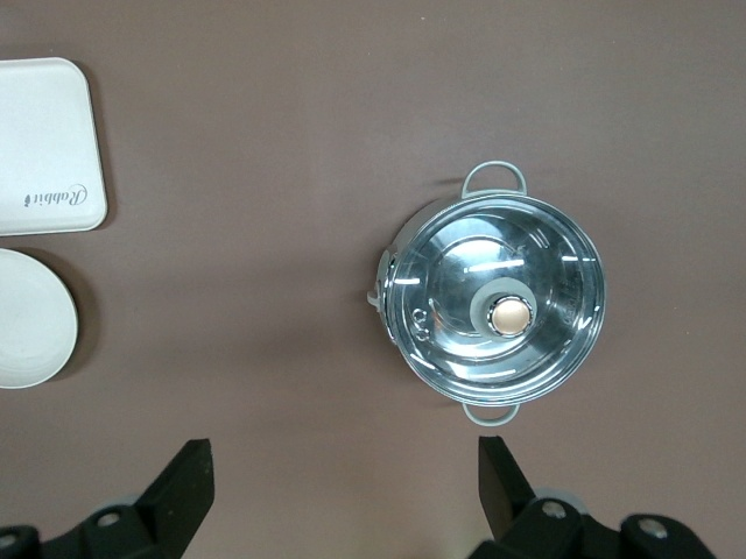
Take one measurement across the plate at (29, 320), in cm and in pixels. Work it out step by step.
Physical span ≈ 17.4 cm
Edges: (39, 262), (39, 383)
Span in the image = 383 − 262 = 121 px
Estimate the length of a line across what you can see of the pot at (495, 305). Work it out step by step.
Physical span ≈ 24.1 cm
Edges: (414, 372), (569, 217)
Span in the image = √((569 − 414)² + (372 − 217)²) = 219 px
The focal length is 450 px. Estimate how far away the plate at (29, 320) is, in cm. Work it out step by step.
Depth = focal length × physical span ÷ span in the image = 450 × 17.4 ÷ 121 = 64.7 cm
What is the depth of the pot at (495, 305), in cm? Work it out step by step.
Depth = focal length × physical span ÷ span in the image = 450 × 24.1 ÷ 219 = 49.5 cm
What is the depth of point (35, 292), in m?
0.623
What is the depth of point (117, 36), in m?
0.573
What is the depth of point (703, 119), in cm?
58.9
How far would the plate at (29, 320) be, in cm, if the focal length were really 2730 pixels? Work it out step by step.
Depth = focal length × physical span ÷ span in the image = 2730 × 17.4 ÷ 121 = 392.6 cm
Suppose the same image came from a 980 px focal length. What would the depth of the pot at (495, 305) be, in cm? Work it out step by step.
Depth = focal length × physical span ÷ span in the image = 980 × 24.1 ÷ 219 = 107.8 cm
